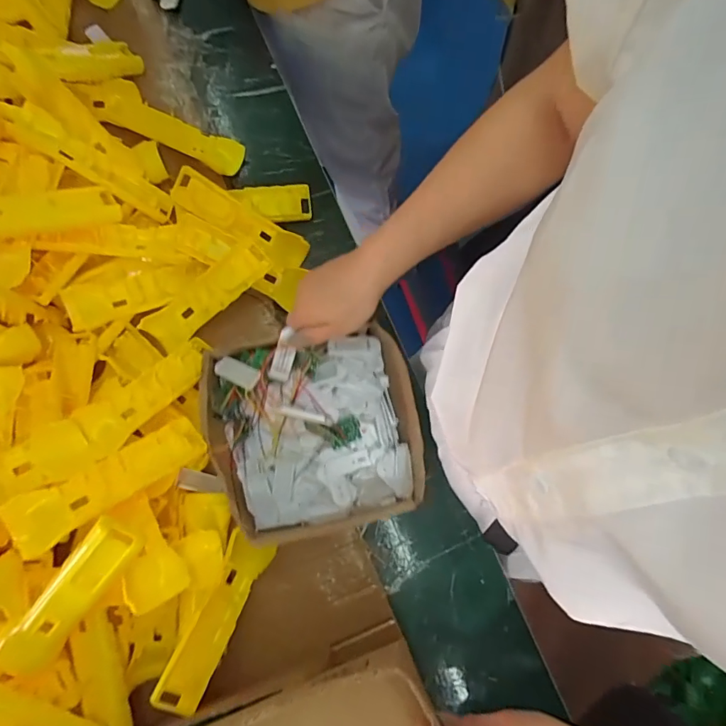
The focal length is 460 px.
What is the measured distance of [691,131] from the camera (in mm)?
158

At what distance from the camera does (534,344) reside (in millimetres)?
224

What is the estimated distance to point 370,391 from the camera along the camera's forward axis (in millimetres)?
489

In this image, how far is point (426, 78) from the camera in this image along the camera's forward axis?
1.46m

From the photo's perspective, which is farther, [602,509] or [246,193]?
[246,193]

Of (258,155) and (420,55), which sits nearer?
(258,155)

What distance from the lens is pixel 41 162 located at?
0.49 meters

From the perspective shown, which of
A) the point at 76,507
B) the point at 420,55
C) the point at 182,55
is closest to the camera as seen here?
the point at 76,507

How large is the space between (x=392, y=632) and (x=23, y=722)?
34.0 centimetres

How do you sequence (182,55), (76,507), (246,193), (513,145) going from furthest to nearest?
(182,55), (246,193), (76,507), (513,145)

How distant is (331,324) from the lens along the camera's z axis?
421 millimetres

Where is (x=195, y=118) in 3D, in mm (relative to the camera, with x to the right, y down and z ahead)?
(-222, -325, 616)

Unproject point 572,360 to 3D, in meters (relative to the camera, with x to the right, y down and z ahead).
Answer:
(0.092, -0.001, 0.204)

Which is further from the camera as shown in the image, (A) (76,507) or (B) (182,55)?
(B) (182,55)

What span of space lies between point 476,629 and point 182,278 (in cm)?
50.0

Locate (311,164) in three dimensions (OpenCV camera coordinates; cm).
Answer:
(-6.7, -25.7, 60.0)

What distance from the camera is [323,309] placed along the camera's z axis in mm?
425

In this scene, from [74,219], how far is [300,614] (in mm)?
481

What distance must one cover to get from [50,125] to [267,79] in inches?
10.50

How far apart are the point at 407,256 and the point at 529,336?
0.19 meters

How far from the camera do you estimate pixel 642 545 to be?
7.42 inches

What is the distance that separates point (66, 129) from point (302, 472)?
1.518 ft

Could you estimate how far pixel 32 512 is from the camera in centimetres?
38.9
